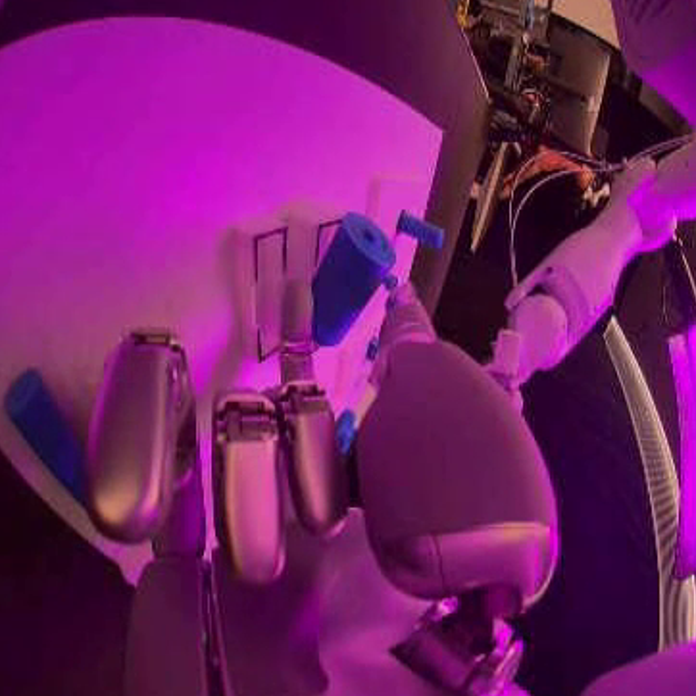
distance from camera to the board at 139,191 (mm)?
Roughly 62 mm.
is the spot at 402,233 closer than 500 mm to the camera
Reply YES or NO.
YES.
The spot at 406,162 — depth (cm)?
20.9 cm, roughly.
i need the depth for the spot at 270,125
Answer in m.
It's 0.093 m away.
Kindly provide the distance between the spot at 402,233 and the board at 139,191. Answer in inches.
That's roughly 9.3 in.
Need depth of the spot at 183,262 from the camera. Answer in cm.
Estimated at 8.6 cm.
